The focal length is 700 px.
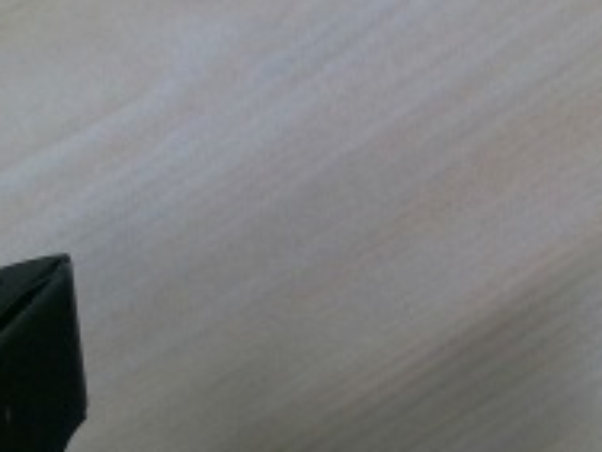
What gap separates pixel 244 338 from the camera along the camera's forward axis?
130mm

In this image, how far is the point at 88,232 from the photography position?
0.136 m

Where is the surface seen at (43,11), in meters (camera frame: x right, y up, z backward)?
(-0.052, 0.043, -0.146)

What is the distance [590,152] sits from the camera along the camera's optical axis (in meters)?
0.133

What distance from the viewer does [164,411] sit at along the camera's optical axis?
0.129m

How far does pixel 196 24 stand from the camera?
0.143 metres

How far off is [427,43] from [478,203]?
1.35 inches

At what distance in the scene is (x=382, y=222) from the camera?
5.22 inches

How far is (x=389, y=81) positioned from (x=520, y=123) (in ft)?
0.089

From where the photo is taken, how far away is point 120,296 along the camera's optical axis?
134 millimetres

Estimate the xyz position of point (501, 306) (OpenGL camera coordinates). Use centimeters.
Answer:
(3.8, -1.5, -12.8)

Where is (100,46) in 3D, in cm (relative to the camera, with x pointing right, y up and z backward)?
(-4.0, 3.6, -14.4)

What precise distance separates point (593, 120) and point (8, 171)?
0.378 feet

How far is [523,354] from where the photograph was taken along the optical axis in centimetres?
12.6

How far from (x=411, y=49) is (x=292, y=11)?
0.025m

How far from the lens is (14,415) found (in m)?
0.076

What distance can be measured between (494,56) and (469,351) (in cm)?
5.9
